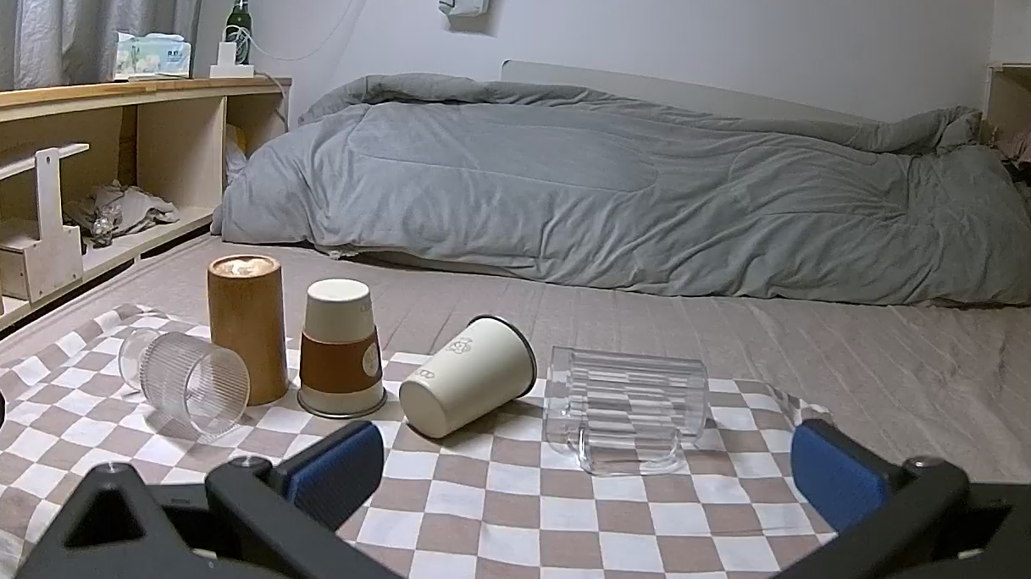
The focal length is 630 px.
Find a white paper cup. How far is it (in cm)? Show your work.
Pixel: (482, 370)
Edge pixels: (415, 429), (523, 336)
Apparent size = √((523 − 415)² + (429 − 336)²) = 143 px
True size ≈ 12.3 cm
Distance = focal length × true size / apparent size = 630 × 12.3 / 143 = 54.2 cm
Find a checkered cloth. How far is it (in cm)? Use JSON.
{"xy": [486, 508], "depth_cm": 41.5}
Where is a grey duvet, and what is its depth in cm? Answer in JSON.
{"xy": [547, 183], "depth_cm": 123.5}
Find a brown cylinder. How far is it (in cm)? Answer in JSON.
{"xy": [241, 282], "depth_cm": 46.3}
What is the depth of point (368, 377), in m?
0.517
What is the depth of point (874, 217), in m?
1.331
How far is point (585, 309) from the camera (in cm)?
106.9
